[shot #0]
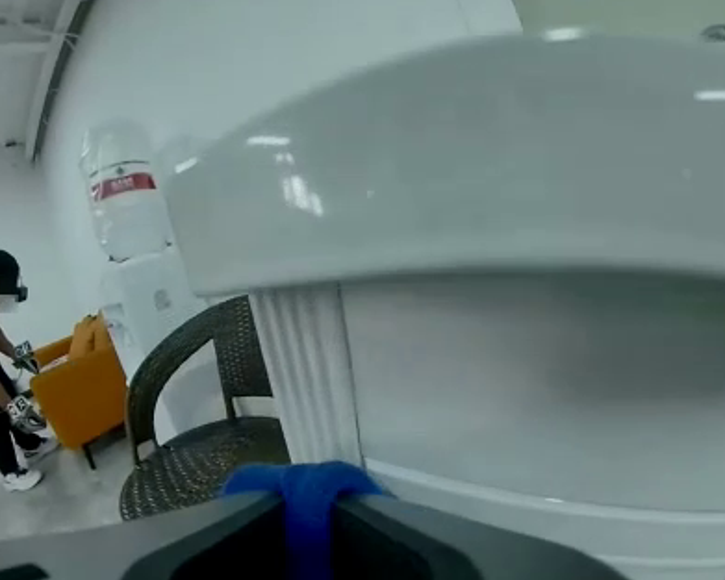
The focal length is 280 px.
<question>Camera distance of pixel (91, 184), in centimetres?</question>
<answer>67.7</answer>
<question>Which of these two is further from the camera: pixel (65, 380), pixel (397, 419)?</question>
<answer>pixel (65, 380)</answer>
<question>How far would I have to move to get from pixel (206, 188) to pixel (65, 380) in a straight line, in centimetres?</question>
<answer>175.6</answer>
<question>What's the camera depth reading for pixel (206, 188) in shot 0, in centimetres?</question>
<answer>8.3</answer>
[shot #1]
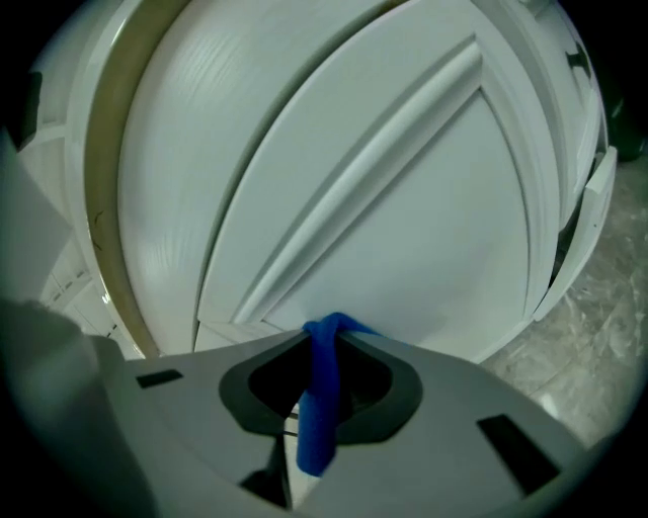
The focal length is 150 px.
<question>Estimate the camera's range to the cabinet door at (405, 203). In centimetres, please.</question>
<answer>6.4</answer>
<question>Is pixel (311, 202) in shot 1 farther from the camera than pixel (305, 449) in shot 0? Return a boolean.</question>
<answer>False</answer>
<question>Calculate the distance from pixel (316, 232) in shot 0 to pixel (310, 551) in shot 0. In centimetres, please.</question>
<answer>11.1</answer>
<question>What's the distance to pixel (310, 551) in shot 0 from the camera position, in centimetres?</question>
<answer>7.4</answer>
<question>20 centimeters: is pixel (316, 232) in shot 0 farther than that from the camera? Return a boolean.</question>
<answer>False</answer>
